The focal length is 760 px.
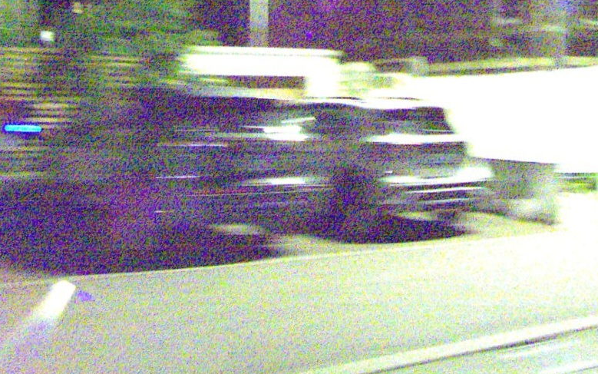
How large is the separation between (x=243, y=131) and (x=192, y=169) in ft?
2.11

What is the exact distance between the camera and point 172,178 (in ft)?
22.9

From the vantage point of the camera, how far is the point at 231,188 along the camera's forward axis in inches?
281

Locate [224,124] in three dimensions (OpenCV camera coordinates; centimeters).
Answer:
(-74, -60, 735)

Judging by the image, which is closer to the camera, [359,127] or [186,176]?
[186,176]

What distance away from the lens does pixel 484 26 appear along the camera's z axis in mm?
19069

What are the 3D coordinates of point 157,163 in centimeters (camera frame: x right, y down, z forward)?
(-137, -21, 722)

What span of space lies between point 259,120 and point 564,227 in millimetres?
4381

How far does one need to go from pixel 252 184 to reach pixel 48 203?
3.80 meters

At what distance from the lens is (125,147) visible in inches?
303

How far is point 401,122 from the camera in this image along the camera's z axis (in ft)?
29.9

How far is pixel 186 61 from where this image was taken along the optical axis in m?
12.4

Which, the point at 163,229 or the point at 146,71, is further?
the point at 146,71

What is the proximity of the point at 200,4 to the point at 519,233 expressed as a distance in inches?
1354

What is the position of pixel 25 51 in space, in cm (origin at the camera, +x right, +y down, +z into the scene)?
(-422, -200, 1121)

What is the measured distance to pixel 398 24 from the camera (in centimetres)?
2451

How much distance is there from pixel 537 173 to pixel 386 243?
3.06 metres

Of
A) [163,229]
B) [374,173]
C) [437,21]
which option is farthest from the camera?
[437,21]

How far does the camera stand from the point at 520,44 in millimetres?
19369

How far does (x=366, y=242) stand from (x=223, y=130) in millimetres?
2096

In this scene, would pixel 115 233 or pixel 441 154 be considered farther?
pixel 441 154

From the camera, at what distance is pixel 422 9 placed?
22.1 m

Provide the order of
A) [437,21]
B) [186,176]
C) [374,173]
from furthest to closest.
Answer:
[437,21]
[374,173]
[186,176]
